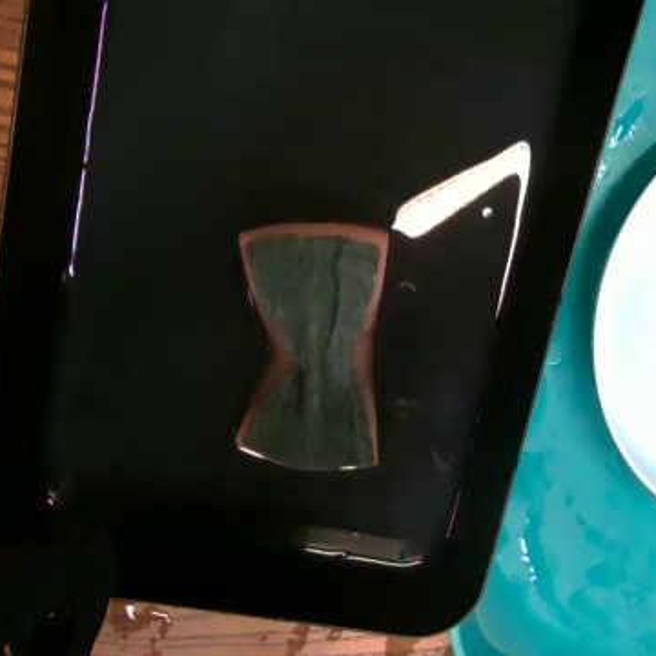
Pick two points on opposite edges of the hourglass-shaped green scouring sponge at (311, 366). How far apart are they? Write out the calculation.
Real span ~ 9.1 cm
Edge pixels: (310, 469), (314, 225)
Span in pixels = sqrt((314 - 310)**2 + (469 - 225)**2) = 244 px
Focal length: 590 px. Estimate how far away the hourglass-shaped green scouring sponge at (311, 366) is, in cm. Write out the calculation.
Distance = focal length * real span / span in pixels = 590 * 9.1 / 244 = 22.0 cm
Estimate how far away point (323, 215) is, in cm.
23.0
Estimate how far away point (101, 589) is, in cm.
9.1
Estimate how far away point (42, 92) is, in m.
0.19
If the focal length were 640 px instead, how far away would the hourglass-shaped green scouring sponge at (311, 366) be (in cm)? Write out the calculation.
Distance = focal length * real span / span in pixels = 640 * 9.1 / 244 = 23.9 cm
